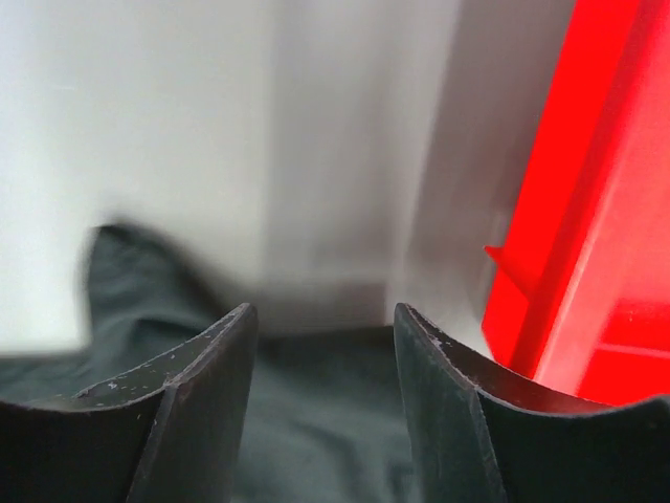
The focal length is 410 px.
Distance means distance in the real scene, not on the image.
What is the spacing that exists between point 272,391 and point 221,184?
0.329ft

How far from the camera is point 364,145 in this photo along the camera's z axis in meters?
0.15

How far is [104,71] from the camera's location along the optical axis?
0.14 m

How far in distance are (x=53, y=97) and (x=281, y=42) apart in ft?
0.28

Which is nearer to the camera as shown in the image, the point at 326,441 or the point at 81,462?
the point at 81,462

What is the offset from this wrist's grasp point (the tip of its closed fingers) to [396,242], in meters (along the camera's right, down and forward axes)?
(0.029, -0.025, 0.019)

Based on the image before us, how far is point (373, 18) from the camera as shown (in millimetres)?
138

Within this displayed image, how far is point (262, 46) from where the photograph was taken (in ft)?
0.47

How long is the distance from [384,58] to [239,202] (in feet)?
0.25

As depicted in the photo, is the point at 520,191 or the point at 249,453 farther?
the point at 249,453

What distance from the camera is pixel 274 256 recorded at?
0.17m

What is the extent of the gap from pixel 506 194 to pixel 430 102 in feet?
0.15

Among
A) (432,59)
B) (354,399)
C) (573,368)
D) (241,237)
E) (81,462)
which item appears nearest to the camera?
(81,462)

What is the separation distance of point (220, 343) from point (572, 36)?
0.15 meters

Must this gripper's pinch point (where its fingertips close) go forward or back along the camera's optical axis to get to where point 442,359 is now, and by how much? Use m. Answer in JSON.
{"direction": "back", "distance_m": 0.056}

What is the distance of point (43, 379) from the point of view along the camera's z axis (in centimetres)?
19.2

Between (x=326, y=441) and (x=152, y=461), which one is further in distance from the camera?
(x=326, y=441)

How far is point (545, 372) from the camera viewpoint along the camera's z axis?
0.375 feet

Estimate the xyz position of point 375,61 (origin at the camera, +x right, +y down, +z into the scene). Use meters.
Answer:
(0.014, -0.068, 0.143)

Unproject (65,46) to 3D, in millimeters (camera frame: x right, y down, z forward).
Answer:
(-94, -73, 142)

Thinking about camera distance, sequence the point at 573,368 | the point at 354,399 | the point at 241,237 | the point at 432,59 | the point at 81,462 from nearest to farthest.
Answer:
the point at 81,462 < the point at 573,368 < the point at 432,59 < the point at 241,237 < the point at 354,399

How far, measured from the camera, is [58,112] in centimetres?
15.0

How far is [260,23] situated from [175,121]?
0.05 metres

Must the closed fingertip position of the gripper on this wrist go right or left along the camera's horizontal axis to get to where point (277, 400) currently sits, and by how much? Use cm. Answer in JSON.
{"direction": "left", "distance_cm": 2.4}

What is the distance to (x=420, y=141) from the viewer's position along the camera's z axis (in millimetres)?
153

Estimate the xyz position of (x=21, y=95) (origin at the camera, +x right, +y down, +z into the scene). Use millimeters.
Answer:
(-115, -58, 148)

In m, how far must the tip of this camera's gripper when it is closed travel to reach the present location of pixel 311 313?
0.03
